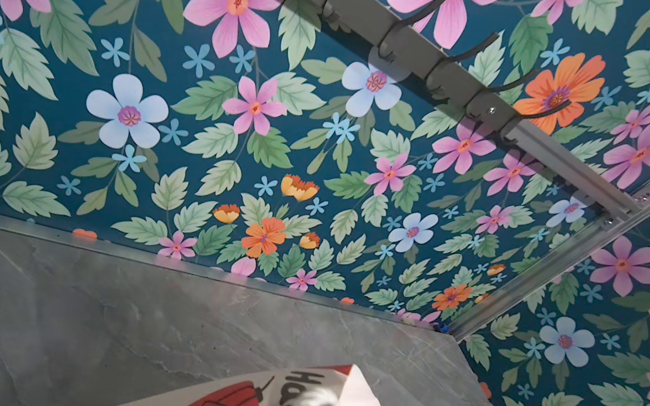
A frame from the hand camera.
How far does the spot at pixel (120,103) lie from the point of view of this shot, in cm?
39.3 cm

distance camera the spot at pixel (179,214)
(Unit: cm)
51.0 cm

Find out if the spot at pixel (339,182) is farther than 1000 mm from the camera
no

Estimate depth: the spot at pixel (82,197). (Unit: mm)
442 mm

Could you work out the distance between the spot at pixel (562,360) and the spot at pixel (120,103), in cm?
90.1 cm

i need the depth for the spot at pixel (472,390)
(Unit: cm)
81.2 cm

